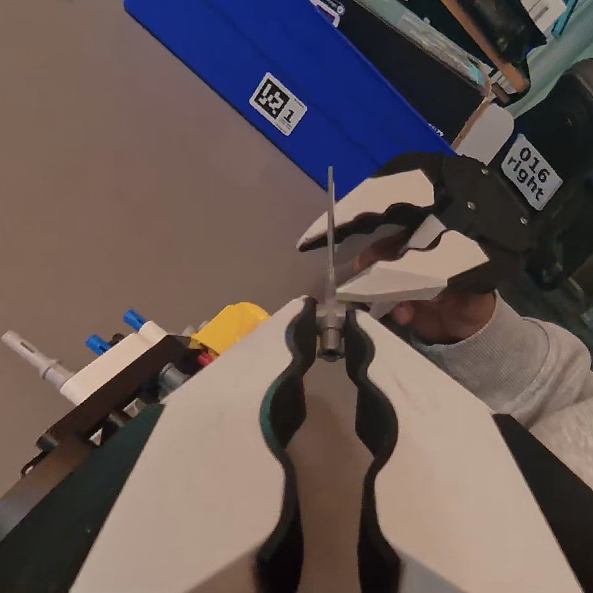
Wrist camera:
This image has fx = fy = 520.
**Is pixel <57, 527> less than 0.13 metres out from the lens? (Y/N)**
Y

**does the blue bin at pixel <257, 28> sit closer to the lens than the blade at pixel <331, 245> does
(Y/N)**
N

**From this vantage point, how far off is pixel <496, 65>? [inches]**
It's 59.0 inches away.

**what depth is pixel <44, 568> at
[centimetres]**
I'd estimate 6.7 centimetres.

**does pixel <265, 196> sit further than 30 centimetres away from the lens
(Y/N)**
Y

